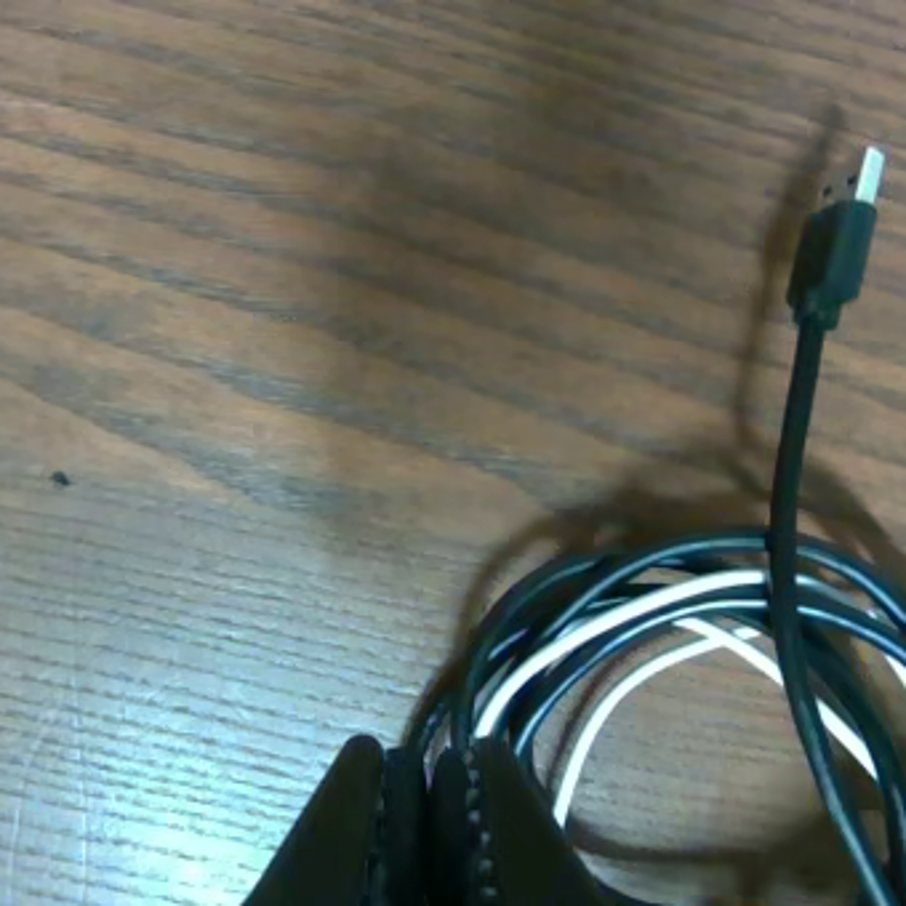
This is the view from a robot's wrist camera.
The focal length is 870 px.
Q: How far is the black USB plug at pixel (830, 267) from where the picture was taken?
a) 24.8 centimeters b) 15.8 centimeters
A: b
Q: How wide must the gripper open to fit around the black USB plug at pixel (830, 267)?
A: 1.3 centimeters
